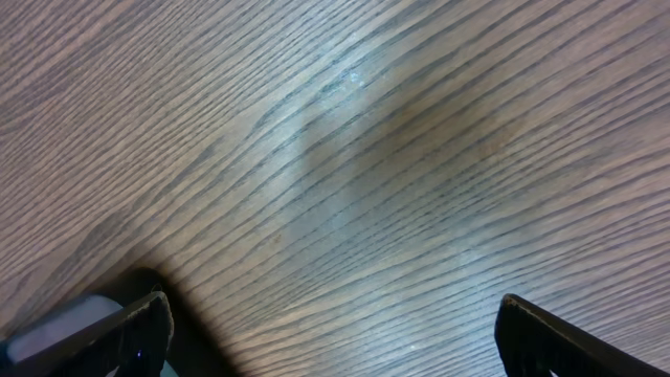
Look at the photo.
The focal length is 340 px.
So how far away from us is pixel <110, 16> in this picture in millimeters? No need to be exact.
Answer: About 193 mm.
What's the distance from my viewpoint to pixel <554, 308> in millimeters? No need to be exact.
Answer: Pixel <554, 308> sits about 211 mm away.
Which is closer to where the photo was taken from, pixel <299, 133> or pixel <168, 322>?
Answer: Pixel <168, 322> is closer.
